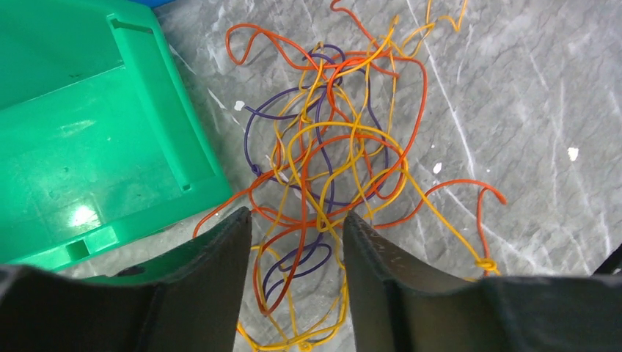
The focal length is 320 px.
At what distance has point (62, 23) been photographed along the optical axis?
0.496 ft

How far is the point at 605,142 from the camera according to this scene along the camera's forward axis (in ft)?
0.770

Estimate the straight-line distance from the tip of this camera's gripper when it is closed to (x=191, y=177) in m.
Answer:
0.059

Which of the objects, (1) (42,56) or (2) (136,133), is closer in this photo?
(1) (42,56)

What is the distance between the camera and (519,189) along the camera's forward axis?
226 millimetres

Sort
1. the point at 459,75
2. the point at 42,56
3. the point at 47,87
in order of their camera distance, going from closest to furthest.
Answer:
the point at 42,56 < the point at 47,87 < the point at 459,75

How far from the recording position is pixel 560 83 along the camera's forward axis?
23.4cm

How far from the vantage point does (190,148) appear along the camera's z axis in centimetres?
16.7

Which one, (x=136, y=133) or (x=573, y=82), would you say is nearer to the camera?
(x=136, y=133)

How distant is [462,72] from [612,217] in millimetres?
155

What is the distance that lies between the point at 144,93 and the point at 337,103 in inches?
4.63

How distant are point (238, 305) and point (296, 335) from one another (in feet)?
0.333

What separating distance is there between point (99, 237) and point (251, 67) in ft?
0.458

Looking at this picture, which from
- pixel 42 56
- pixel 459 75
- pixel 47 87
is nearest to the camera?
pixel 42 56

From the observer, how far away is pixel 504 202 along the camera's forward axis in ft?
0.733

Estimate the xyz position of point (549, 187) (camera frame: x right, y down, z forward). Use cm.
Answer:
(17.4, 0.7, 22.8)

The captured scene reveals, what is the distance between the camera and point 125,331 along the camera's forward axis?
5.3 centimetres

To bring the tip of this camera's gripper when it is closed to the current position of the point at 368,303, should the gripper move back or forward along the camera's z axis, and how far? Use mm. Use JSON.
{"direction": "back", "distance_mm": 67}

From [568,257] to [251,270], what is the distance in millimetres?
225

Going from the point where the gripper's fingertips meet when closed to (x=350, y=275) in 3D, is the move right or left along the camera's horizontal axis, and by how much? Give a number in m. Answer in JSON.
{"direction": "right", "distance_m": 0.021}

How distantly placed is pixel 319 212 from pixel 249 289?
2.63 inches

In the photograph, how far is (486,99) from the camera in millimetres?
228

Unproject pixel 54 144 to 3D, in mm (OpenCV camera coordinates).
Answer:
(-159, -21, 195)

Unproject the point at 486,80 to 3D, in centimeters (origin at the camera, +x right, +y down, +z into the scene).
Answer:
(12.9, -7.1, 22.9)

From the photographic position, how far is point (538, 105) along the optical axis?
23.1 centimetres

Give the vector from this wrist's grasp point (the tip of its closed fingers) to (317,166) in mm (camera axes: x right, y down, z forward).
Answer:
(11, -25, 63)

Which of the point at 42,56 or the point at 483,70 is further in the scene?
the point at 483,70
